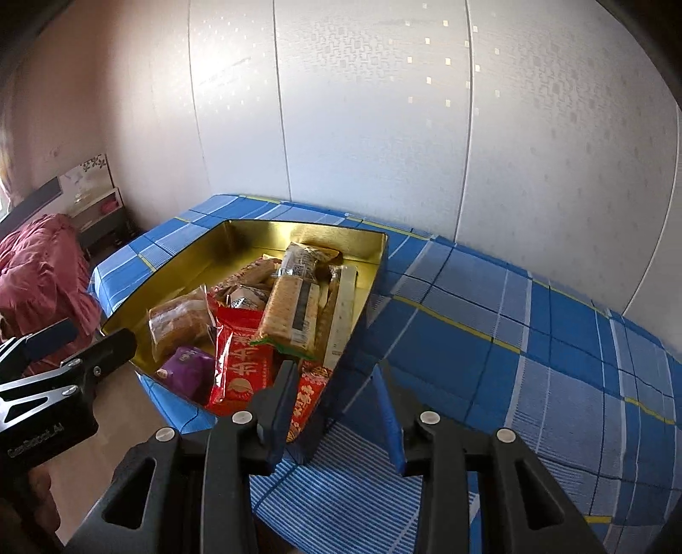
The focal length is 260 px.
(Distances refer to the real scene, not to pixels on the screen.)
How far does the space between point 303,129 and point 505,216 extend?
0.421m

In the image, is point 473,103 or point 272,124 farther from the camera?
point 272,124

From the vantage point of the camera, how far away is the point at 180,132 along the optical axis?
2.229 feet

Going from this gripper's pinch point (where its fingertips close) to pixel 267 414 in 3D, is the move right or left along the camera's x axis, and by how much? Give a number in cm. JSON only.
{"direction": "left", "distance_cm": 2.4}

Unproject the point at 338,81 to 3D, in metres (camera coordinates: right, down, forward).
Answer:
(0.004, -0.392, 0.356)

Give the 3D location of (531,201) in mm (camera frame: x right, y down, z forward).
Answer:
(304, -150, 303)

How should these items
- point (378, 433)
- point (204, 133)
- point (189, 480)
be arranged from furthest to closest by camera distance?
point (204, 133) → point (378, 433) → point (189, 480)

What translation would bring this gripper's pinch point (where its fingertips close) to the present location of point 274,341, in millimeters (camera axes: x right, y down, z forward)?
(-53, 0, 84)

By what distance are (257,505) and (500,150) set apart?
19.81 inches

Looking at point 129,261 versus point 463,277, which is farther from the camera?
point 129,261

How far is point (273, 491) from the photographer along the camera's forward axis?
147mm

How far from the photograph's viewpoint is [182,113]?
2.026 ft

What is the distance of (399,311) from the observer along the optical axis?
284 millimetres

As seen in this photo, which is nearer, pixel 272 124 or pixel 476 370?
pixel 476 370

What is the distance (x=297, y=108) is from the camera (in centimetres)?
43.3

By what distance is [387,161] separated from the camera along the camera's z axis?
1.357ft

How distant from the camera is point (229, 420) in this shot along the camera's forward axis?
0.073m

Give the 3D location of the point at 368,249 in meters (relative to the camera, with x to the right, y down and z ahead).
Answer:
(0.043, -0.064, 0.341)

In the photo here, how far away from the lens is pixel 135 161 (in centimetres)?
106.7

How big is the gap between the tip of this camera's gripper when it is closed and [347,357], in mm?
74

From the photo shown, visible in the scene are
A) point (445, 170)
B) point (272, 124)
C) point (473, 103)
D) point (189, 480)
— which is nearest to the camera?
point (189, 480)

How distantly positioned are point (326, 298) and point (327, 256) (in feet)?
0.241

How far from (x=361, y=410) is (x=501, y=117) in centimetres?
42.3

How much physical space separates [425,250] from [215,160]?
26.76 inches

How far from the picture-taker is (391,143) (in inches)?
15.30

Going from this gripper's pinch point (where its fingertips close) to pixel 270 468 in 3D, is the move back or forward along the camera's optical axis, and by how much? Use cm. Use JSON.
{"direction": "back", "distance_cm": 6.6}

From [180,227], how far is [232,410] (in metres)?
0.525
